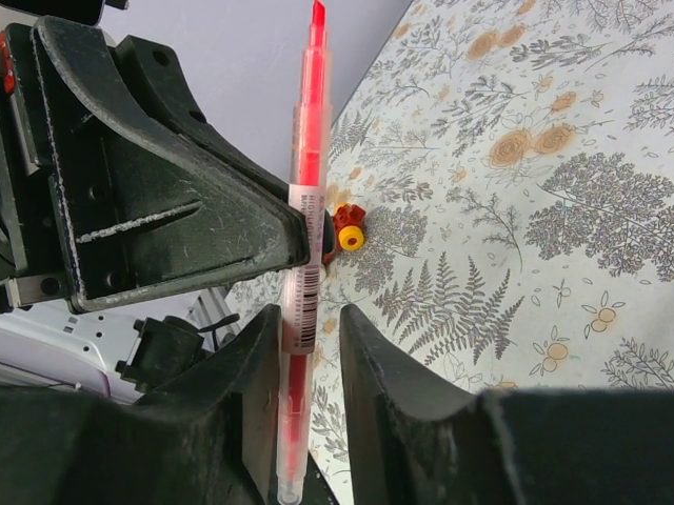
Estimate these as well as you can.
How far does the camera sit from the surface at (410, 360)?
approx. 9.6 centimetres
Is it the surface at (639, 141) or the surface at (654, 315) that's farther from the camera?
the surface at (639, 141)
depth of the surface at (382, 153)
approx. 58.2 centimetres
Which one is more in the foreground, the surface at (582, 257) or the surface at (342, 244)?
the surface at (582, 257)
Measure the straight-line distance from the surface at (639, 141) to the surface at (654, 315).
approx. 13.1 centimetres
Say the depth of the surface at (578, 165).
approx. 35.5 centimetres
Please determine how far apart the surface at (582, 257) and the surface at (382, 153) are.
approx. 31.4 centimetres
